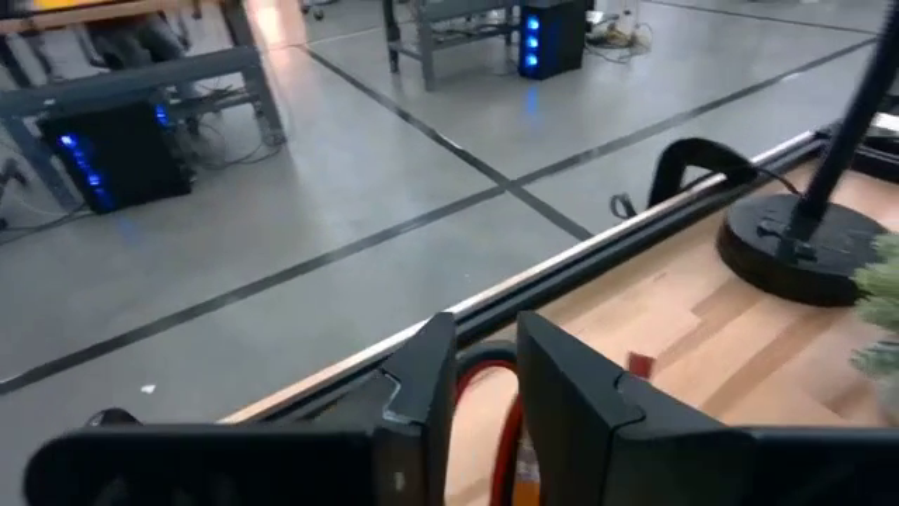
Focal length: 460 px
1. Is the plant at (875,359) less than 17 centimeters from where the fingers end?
No
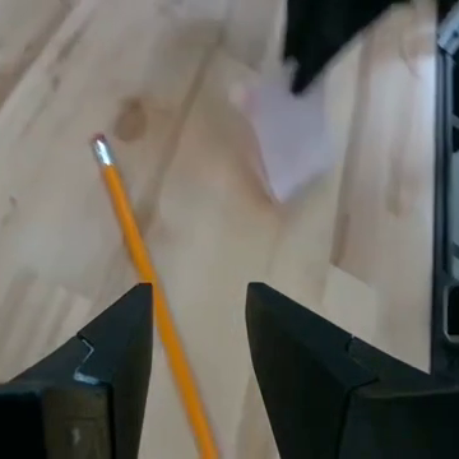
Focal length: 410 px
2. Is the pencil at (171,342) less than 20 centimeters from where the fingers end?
Yes
